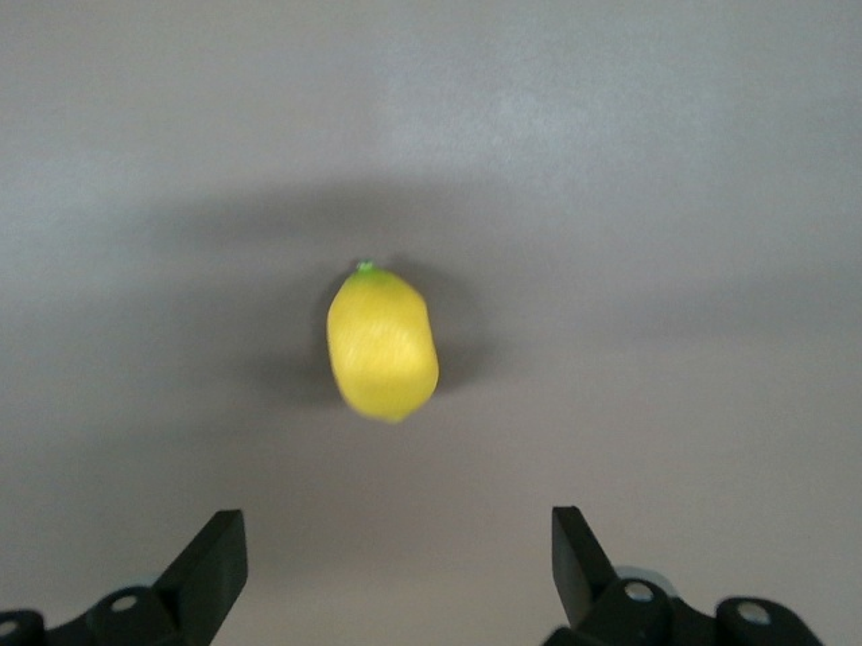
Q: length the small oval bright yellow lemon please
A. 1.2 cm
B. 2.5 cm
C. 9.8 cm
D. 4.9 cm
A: C
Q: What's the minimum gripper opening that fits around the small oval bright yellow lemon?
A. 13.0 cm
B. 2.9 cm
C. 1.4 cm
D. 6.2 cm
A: D
